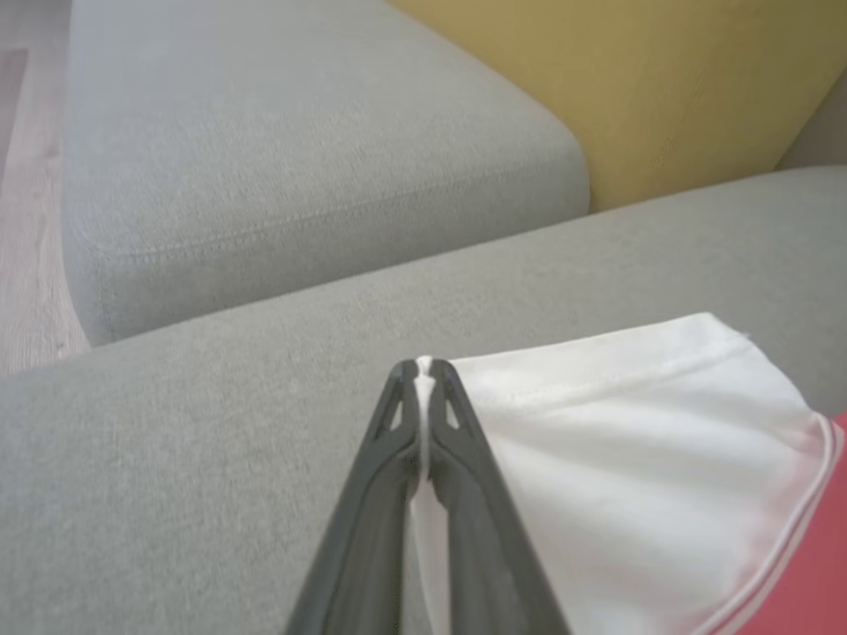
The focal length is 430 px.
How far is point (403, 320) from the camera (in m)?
0.250
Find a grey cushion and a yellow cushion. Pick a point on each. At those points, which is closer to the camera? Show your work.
Grey cushion: at (302, 148), depth ≈ 39.9 cm
Yellow cushion: at (686, 82), depth ≈ 44.2 cm
Compare the depths: 39.9 < 44.2
Answer: grey cushion
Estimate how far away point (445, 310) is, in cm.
25.7
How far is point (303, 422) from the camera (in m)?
0.200
